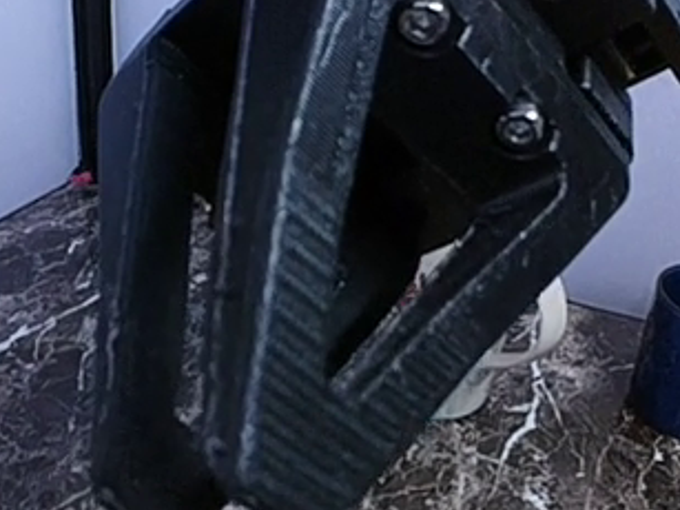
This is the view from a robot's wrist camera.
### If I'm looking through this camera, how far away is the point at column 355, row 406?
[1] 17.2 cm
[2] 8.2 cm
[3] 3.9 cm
2

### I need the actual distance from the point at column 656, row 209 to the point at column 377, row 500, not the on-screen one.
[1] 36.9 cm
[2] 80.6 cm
1

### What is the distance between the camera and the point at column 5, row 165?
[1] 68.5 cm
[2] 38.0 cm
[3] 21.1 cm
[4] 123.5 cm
1

